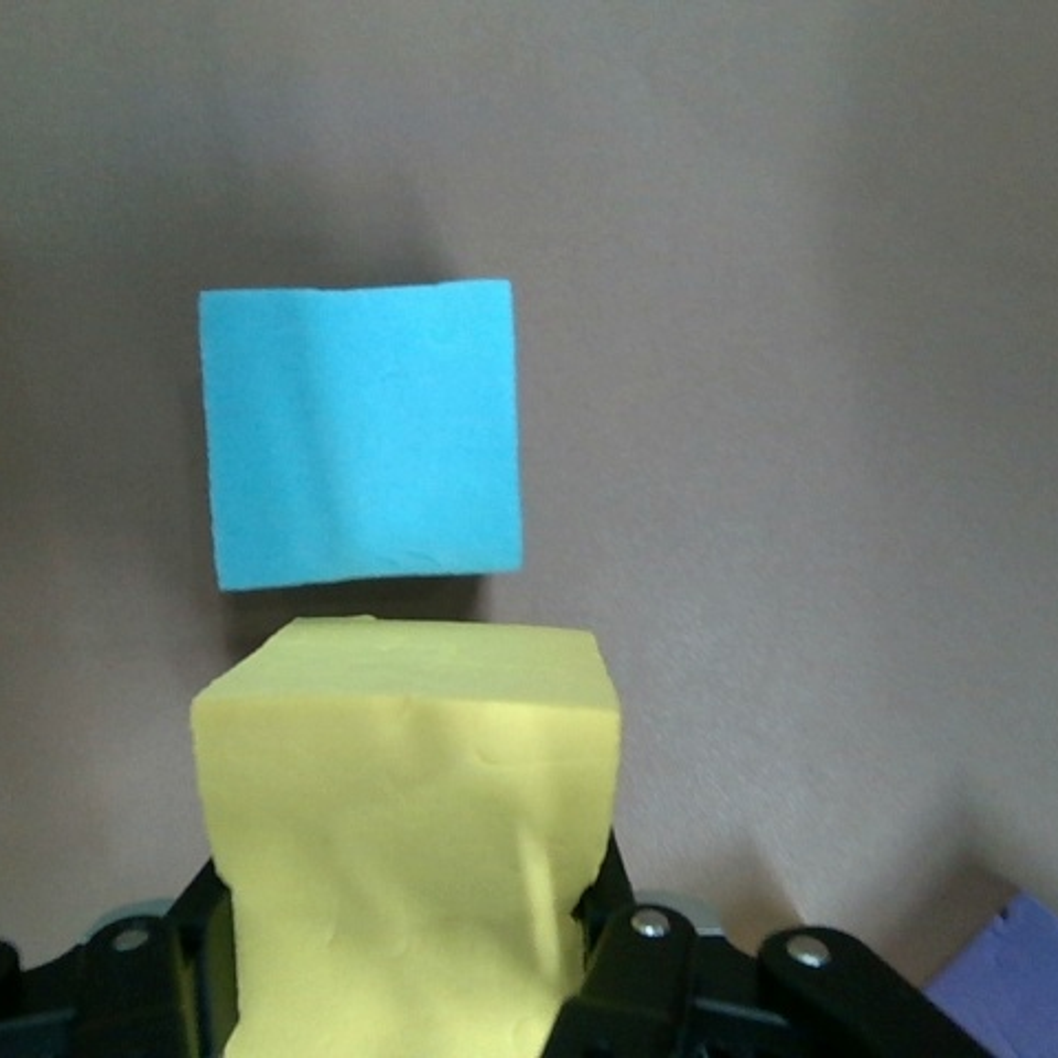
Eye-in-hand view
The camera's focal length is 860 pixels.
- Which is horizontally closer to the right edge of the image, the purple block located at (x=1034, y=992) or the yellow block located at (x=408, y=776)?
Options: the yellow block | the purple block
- the purple block
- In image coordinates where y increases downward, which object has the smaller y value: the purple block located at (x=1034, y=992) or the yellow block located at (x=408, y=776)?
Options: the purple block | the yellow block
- the yellow block
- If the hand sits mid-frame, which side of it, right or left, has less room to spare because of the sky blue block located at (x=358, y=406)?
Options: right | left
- left
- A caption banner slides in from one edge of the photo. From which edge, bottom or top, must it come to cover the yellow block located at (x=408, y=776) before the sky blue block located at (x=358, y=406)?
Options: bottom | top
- bottom
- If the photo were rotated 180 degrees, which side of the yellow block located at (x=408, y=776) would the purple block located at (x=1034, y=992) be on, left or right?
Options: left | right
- left
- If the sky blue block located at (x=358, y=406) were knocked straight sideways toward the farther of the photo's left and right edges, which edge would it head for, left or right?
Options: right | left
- right
